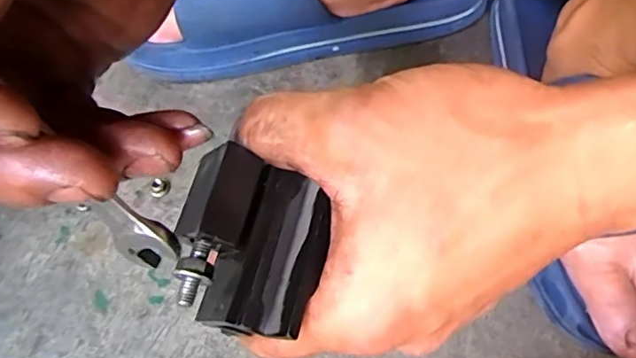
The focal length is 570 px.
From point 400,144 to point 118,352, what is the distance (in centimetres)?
26.0

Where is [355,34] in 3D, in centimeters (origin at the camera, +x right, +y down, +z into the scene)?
(2.9, -10.9, 42.9)

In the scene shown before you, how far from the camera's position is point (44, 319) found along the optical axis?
0.352m

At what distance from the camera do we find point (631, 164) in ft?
0.485

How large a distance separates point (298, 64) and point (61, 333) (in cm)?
24.4

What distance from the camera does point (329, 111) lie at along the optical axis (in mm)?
154

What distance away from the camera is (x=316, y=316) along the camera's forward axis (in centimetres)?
16.5

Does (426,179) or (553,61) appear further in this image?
(553,61)

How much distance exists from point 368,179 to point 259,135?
0.039m

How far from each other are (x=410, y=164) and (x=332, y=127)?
0.075ft

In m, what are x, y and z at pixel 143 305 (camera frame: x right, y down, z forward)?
(-0.106, 0.077, 0.352)

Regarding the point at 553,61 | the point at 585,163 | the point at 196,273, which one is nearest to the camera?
the point at 585,163

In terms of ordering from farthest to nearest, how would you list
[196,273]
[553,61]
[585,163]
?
[553,61], [196,273], [585,163]

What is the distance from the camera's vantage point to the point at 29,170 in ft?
0.438

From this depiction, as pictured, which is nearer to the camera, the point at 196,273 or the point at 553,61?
the point at 196,273

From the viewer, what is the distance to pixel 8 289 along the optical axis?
36.1 centimetres

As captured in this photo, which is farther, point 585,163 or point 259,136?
point 259,136

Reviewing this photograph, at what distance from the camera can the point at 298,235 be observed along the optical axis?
0.181 metres

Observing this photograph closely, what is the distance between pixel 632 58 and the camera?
0.906 ft

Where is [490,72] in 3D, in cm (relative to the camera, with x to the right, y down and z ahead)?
(4.8, -3.0, 15.8)

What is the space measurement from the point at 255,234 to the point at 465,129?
70mm

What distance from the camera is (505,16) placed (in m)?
0.417
